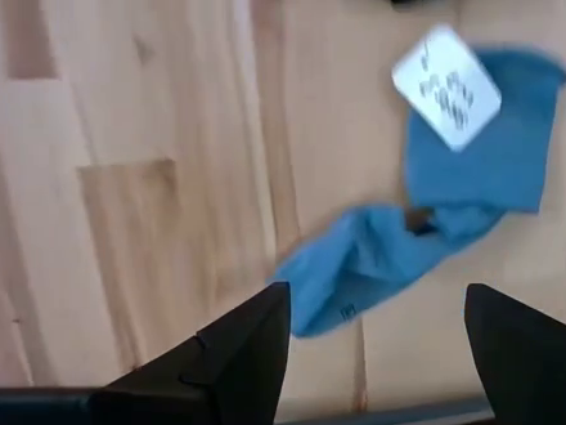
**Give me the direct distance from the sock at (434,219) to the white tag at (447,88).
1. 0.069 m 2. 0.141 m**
1. 0.069 m

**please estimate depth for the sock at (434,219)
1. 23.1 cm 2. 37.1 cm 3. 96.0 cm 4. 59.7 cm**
1. 23.1 cm

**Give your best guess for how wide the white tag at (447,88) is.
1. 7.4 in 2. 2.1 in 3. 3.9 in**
2. 2.1 in

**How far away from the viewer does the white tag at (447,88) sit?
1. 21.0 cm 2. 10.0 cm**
1. 21.0 cm

